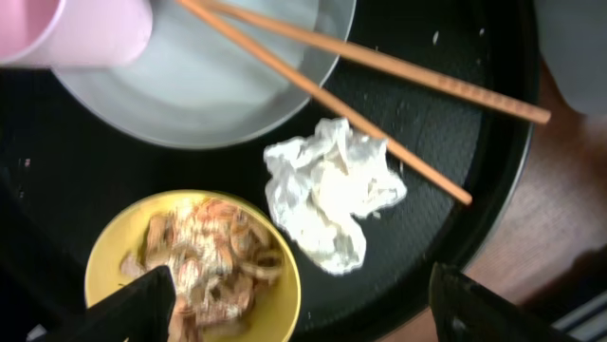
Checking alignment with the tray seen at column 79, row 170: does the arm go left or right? left
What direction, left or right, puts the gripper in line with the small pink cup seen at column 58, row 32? left
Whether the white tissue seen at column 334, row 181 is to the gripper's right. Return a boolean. true
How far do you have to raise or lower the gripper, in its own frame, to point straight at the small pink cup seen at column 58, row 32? up by 0.069 m
